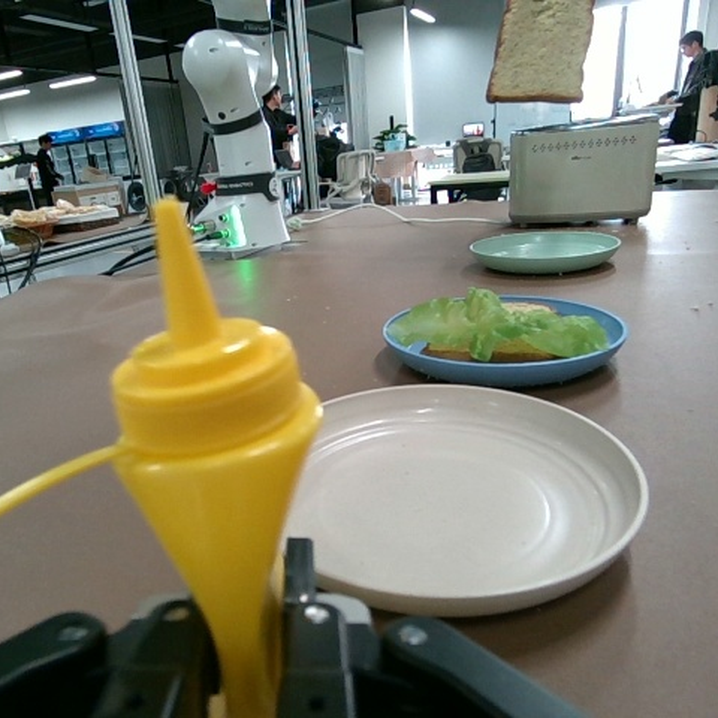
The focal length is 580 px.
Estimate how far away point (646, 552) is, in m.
0.256
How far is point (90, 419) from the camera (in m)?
0.455
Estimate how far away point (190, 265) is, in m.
0.113
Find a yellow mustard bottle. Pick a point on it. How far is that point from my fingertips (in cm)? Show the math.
Where the fingertips would meet: at (264, 572), depth ~ 16.4 cm
Yellow mustard bottle: at (217, 412), depth ~ 10.8 cm
Forward = object depth - fingertip depth = 10.8 - 16.4 = -5.6 cm
Right of the fingertips ~ -0.5 cm
Down from the fingertips ~ -5.0 cm
Straight-line distance = sqrt(forward**2 + right**2 + down**2) = sqrt((-5.6)**2 + (-0.5)**2 + (-5.0)**2) = 7.5 cm
